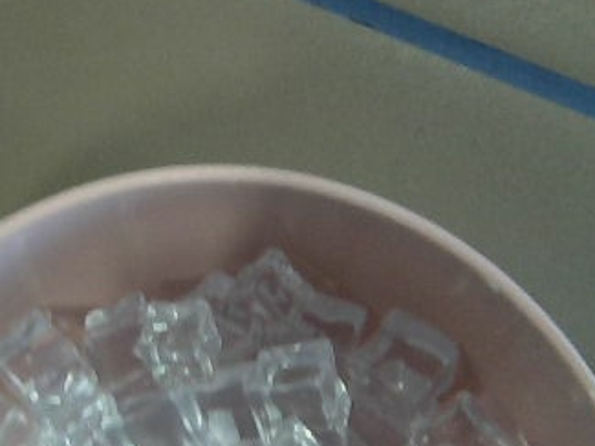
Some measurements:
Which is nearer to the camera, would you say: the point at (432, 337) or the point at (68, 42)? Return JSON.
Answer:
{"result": "point at (432, 337)"}
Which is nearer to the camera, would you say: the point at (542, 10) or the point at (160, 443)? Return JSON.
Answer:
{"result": "point at (160, 443)"}
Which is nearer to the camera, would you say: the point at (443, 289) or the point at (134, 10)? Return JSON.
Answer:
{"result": "point at (443, 289)"}
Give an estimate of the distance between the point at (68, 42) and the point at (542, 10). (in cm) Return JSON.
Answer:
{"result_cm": 17.3}
